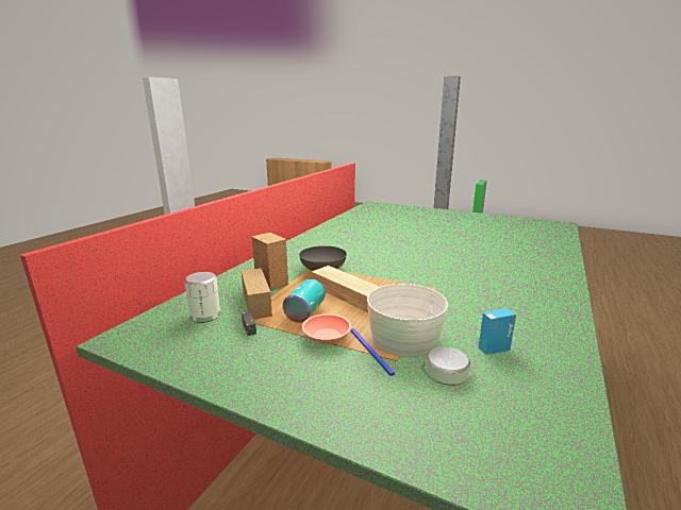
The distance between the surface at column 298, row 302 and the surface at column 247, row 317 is 13 cm.
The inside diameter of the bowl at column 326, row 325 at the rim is 10 cm.
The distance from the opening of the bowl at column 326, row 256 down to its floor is 5 cm.
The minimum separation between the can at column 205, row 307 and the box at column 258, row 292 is 7 cm.
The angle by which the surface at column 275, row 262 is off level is 90°.
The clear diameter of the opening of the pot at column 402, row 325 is 17 cm.
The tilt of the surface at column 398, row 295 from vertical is 6°.
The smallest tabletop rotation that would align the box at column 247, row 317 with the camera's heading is 24°.
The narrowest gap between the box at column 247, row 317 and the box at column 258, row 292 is 1 cm.
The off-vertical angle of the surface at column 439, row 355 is 90°.
